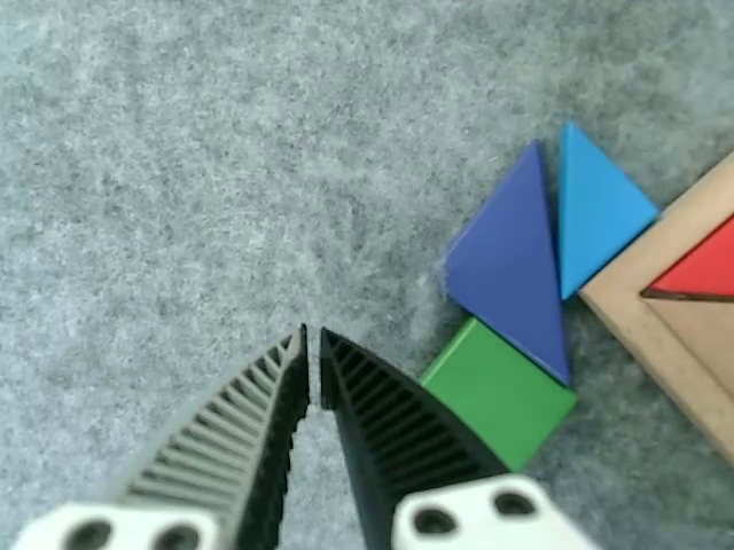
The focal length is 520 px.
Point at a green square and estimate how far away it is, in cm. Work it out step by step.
Pixel: (499, 390)
Opposite edges: (443, 350), (547, 436)
Span in the image = √((547 − 443)² + (436 − 350)²) = 135 px
Physical span ≈ 3.5 cm
Depth = focal length × physical span / span in the image = 520 × 3.5 / 135 = 13.5 cm
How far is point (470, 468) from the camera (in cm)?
8.4
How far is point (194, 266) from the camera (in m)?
0.156
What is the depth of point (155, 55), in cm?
15.6
